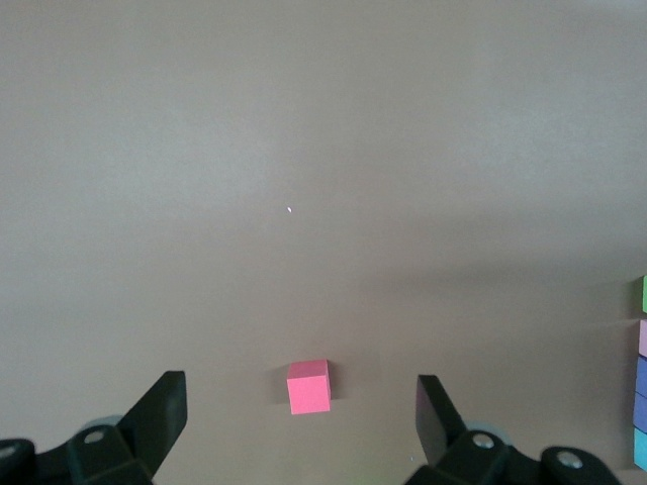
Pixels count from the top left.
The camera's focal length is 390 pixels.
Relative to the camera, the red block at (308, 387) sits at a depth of 60.6 cm.
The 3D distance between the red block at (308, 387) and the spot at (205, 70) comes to 50.9 cm.
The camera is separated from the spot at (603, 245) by 62.4 cm.
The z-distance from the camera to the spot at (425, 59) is 58.2 cm.
